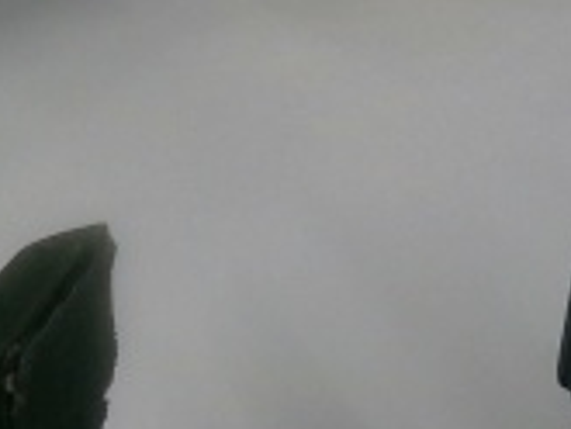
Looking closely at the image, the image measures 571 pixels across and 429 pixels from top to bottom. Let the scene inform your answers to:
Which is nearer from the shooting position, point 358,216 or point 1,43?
point 358,216

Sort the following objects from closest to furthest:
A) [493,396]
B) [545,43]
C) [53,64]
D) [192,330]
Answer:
[493,396] → [192,330] → [545,43] → [53,64]

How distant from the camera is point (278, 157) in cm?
26.9

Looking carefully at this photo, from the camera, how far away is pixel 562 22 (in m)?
0.30

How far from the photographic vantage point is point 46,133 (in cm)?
29.4

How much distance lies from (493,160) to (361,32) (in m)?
0.09

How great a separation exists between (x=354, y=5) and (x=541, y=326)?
6.67 inches

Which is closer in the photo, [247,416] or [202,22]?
[247,416]

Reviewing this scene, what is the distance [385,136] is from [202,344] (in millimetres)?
101

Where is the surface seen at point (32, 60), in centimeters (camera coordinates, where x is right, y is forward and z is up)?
(-11.0, 32.7, 6.7)

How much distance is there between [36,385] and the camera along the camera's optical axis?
0.242 feet

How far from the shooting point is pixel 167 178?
0.27 m

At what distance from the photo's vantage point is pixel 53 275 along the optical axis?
86mm

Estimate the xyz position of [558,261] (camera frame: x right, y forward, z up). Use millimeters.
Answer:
(81, 225, -14)

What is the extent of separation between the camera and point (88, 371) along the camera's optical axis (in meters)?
0.09

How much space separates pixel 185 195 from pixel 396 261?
7.8 cm

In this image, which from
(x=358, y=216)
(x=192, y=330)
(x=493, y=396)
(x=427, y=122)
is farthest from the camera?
(x=427, y=122)

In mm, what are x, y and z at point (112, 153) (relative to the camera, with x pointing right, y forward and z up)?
(-65, 281, 22)

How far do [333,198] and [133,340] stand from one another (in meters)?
0.08

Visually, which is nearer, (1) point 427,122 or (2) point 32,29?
(1) point 427,122

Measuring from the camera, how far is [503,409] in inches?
7.75

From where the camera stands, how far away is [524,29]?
299 millimetres

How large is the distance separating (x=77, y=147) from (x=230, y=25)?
0.285ft
